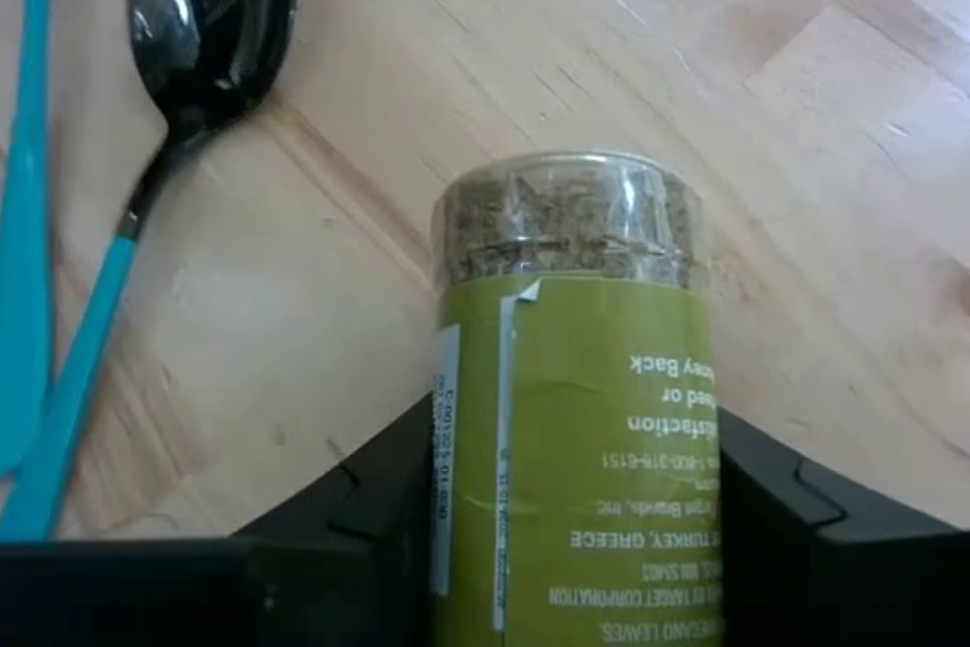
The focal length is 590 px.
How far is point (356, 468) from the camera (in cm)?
7.5
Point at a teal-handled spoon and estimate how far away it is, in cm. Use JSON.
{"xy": [115, 270], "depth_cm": 12.0}
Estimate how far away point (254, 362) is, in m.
0.120
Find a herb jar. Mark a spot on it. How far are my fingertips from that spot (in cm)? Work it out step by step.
Where the fingertips would meet: at (563, 421), depth ≈ 10.9 cm
Herb jar: at (568, 376), depth ≈ 7.0 cm
Forward = object depth - fingertip depth = 7.0 - 10.9 = -3.9 cm
Right of the fingertips ≈ -0.3 cm
Down from the fingertips ≈ -1.2 cm
Total distance = √(forward² + right² + down²) = √((-3.9)² + (-0.3)² + (-1.2)²) = 4.1 cm
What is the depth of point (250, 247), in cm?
12.6
